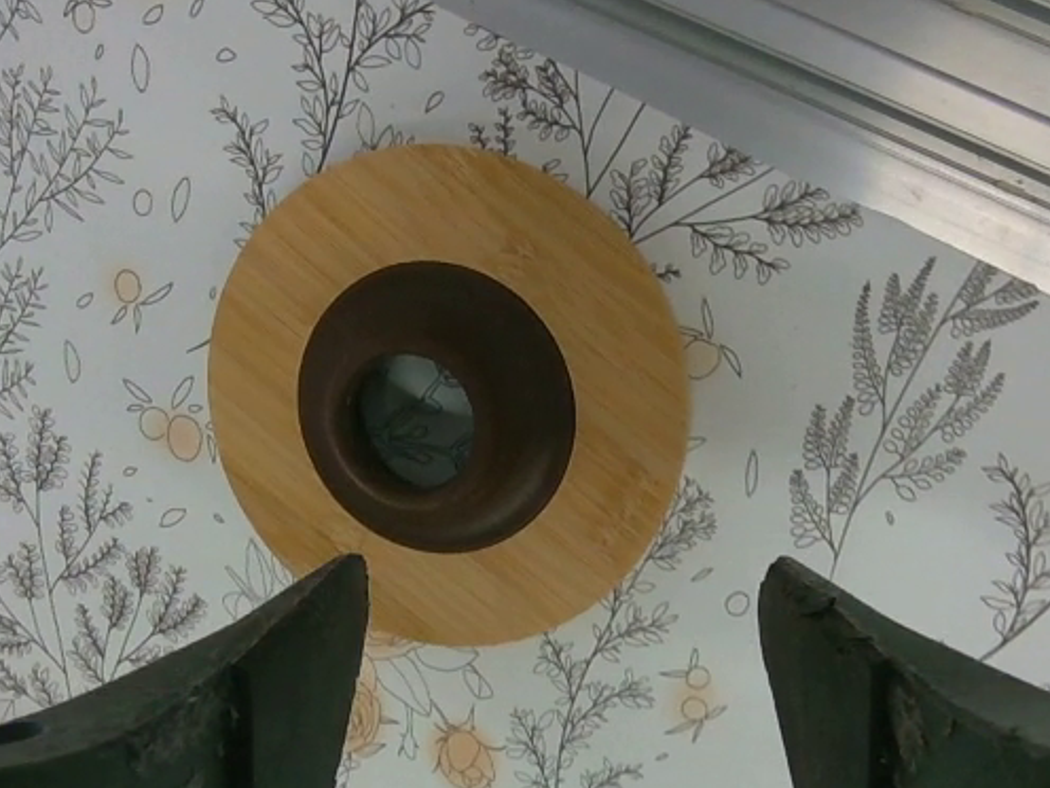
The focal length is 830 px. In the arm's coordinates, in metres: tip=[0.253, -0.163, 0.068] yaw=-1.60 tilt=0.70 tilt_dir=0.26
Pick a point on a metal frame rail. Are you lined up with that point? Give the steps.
Metal frame rail: at (917, 100)
Going straight down, the gripper lands at: (608, 515)
Gap right in the image: about 0.063 m
Gap up in the image: about 0.090 m
Image right, in the arm's axes = (cos(yaw), sin(yaw)) = (cos(-1.60), sin(-1.60)) = (-0.029, -1.000)
Image up, in the arm's axes = (-sin(yaw), cos(yaw)) = (1.000, -0.029)
Move = gap right * image right + gap up * image up = 0.063 * (-0.029, -1.000) + 0.090 * (1.000, -0.029) = (0.088, -0.066) m
Target = tip + move = (0.253, -0.163) + (0.088, -0.066) = (0.341, -0.229) m
Length of the move = sqrt(0.088^2 + (-0.066)^2) = 0.110 m
Lined up (within 0.02 m)? 0.110 >= 0.02, so no
